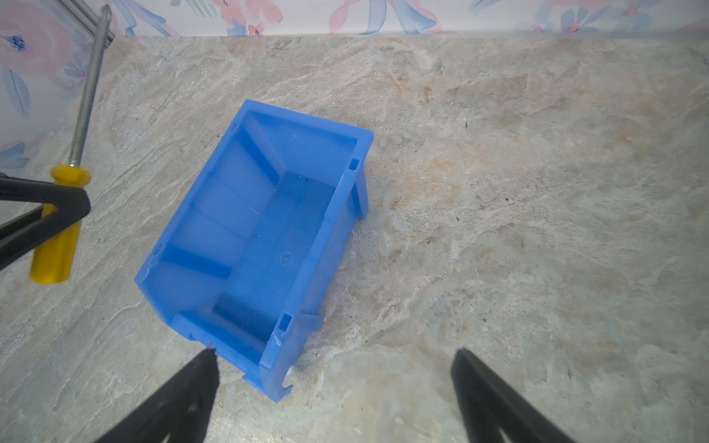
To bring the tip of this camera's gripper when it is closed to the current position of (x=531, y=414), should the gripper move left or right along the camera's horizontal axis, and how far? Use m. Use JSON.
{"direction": "right", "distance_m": 0.050}

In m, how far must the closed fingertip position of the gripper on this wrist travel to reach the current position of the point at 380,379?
0.199

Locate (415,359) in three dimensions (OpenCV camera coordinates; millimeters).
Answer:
(81, 136, 257)

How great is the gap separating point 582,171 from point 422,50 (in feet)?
0.899

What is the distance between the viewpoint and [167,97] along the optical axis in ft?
1.583

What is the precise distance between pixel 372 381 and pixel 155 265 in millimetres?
237

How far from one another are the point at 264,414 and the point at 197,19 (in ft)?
2.231

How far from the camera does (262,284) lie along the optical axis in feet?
1.028

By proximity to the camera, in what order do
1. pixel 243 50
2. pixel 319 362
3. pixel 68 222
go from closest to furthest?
pixel 68 222 → pixel 319 362 → pixel 243 50

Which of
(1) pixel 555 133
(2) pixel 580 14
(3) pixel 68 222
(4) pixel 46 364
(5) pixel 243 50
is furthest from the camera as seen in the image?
(5) pixel 243 50

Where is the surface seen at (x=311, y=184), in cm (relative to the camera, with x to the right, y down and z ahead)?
(-3.8, -4.6, 34.8)

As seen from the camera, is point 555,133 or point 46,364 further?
point 46,364

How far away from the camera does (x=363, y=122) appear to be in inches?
14.67

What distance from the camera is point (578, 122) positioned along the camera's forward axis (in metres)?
0.310

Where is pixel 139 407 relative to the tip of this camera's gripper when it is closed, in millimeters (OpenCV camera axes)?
(-52, -3, -27)

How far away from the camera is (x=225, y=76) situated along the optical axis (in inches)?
18.49

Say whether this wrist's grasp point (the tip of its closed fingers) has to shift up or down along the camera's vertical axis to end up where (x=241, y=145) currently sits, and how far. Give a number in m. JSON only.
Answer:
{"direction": "up", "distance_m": 0.128}

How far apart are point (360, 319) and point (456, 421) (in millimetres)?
122

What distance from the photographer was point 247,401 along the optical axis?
27.4 cm

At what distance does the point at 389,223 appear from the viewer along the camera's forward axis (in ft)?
1.024

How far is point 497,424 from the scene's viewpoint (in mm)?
72

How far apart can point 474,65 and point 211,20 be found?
51.8cm

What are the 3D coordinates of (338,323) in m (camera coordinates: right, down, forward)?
(0.000, 0.111, 0.283)

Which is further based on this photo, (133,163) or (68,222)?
(133,163)

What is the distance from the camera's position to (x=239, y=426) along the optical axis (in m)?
0.267

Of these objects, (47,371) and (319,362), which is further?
(47,371)

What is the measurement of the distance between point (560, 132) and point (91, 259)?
0.680m
